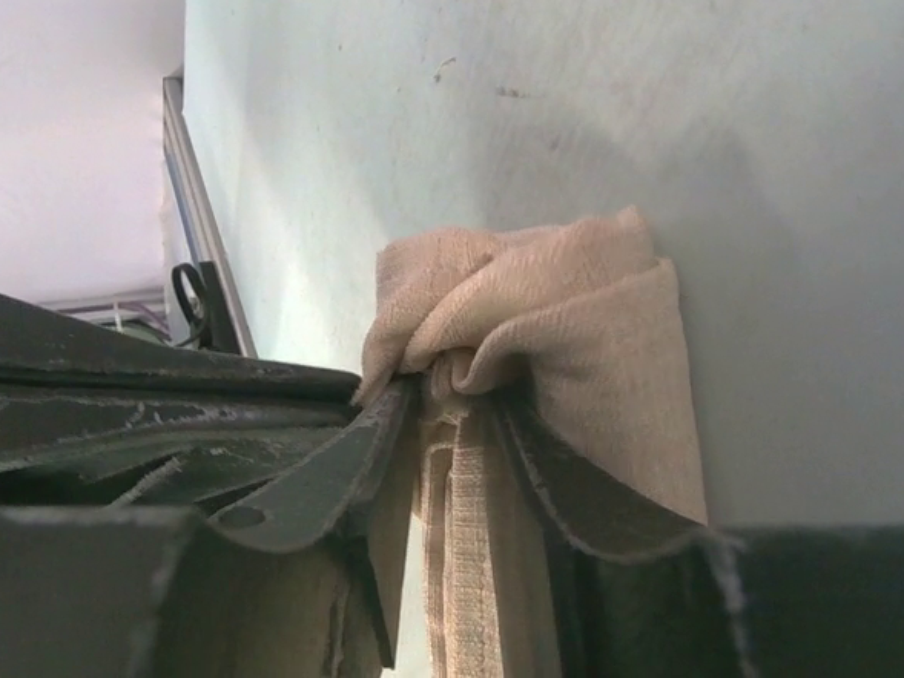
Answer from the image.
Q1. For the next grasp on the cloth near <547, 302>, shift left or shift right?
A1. right

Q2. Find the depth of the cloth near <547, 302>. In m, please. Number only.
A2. 0.112

